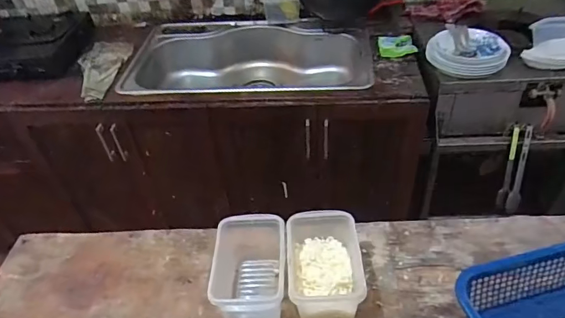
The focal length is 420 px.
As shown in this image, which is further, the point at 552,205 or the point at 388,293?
the point at 552,205

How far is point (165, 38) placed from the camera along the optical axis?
5.339ft

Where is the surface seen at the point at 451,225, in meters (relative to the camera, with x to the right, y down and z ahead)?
(0.295, 0.116, 0.740)

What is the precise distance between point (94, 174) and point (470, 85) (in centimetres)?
127.5

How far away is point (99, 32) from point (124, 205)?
73.8 centimetres

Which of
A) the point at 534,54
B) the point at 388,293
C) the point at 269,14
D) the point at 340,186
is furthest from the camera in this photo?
the point at 269,14

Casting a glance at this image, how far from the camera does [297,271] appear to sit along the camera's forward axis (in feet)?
2.126

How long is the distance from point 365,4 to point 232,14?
0.529 meters

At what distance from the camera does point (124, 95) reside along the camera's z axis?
135.5 cm

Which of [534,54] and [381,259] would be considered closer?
[381,259]

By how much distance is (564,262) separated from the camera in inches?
24.03

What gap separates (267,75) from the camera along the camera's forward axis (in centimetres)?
165.9

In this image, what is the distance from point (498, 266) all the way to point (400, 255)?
0.542ft

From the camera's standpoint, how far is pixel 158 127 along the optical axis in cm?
136.3

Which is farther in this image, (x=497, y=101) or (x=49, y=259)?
(x=497, y=101)

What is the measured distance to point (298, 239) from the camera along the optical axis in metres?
0.695

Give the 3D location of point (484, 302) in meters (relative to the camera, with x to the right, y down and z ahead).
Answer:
(0.288, 0.205, 0.602)

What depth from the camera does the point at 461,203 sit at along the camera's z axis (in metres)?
1.407

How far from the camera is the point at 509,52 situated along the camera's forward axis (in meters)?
1.191

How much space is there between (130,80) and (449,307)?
1.188 metres

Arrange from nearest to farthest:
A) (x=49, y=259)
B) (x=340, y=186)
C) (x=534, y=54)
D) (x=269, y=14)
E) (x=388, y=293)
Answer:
(x=388, y=293), (x=49, y=259), (x=534, y=54), (x=340, y=186), (x=269, y=14)

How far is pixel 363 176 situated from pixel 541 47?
622mm

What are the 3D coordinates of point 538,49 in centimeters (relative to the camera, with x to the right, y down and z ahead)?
(72.0, -30.9, 118.9)
